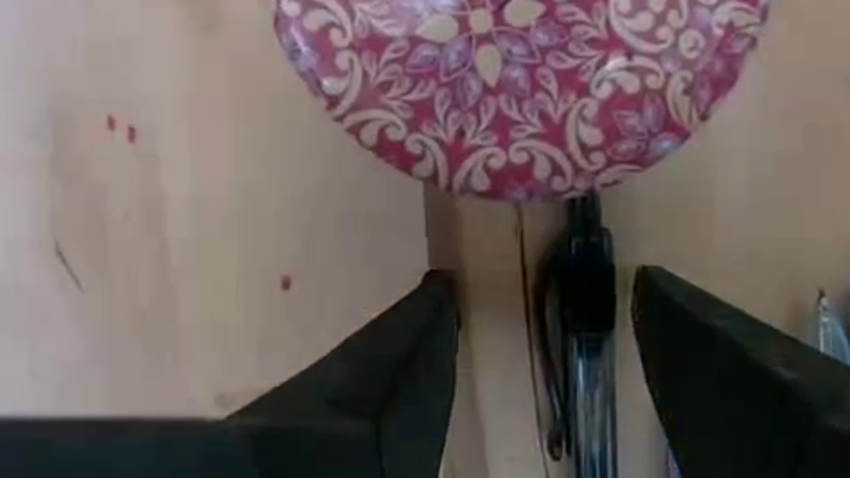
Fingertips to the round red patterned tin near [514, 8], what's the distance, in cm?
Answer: 6.3 centimetres.
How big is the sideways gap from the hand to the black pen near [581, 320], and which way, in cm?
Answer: Right: 0.6 centimetres.
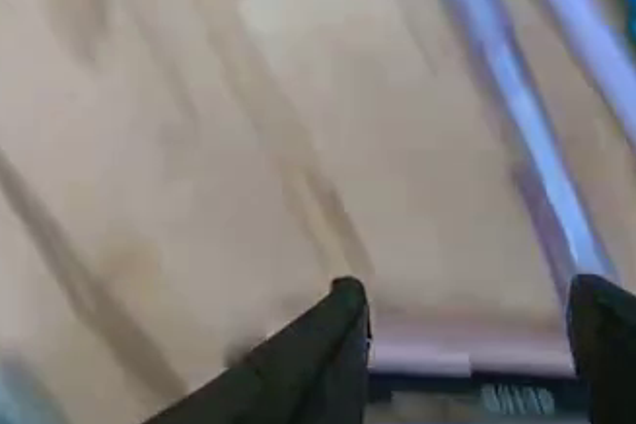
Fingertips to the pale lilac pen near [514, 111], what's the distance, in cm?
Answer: 6.3 centimetres.
